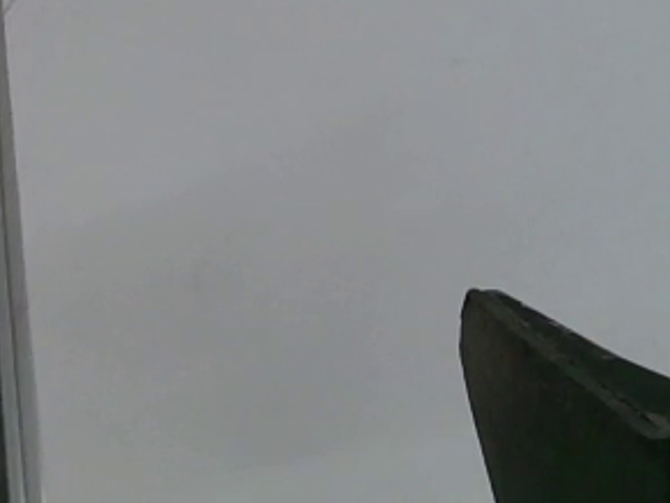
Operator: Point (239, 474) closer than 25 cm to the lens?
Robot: No
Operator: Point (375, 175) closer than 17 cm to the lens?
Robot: No
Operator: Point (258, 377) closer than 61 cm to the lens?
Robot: Yes
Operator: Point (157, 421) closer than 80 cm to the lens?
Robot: Yes
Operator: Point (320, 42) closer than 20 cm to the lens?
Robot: No
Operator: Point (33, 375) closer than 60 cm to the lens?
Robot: Yes
